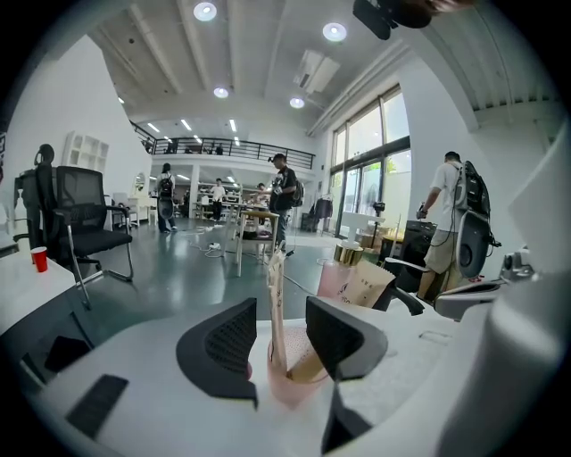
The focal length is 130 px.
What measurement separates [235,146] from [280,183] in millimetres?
4961

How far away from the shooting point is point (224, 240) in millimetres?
1815

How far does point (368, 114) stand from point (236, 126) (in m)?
5.39

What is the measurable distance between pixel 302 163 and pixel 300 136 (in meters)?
1.34

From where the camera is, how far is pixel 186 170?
196.31 inches

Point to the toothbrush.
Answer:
[275, 273]

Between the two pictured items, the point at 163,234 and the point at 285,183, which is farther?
the point at 163,234

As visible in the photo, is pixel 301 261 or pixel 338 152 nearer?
pixel 301 261

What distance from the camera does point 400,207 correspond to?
7.693ft

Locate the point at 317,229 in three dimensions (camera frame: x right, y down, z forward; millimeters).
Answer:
(1337, -33, 5415)

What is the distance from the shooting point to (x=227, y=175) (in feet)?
18.83

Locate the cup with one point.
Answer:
(293, 381)

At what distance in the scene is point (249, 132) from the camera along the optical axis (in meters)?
5.12

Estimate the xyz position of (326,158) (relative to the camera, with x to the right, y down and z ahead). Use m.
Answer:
(1.634, -2.830, 4.807)

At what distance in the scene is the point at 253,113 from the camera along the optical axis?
4.81 metres

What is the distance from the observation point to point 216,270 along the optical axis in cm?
140.0

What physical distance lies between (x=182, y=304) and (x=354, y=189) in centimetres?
452.1

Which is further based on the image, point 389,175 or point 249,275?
point 389,175

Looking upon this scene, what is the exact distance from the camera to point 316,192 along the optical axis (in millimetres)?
5273
